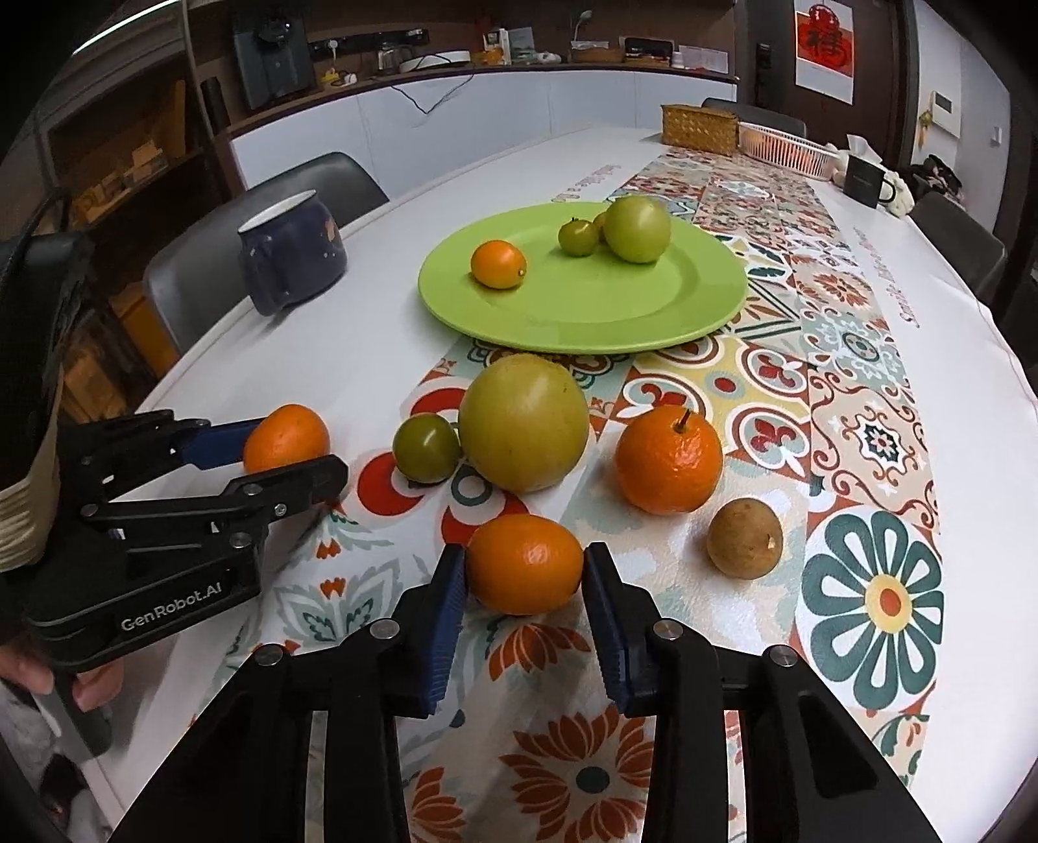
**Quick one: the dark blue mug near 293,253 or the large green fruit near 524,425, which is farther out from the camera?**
The dark blue mug

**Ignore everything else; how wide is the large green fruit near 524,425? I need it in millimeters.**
47 mm

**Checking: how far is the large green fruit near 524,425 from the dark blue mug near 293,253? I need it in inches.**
10.7 in

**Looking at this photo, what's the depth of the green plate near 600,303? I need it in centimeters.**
23.0 cm

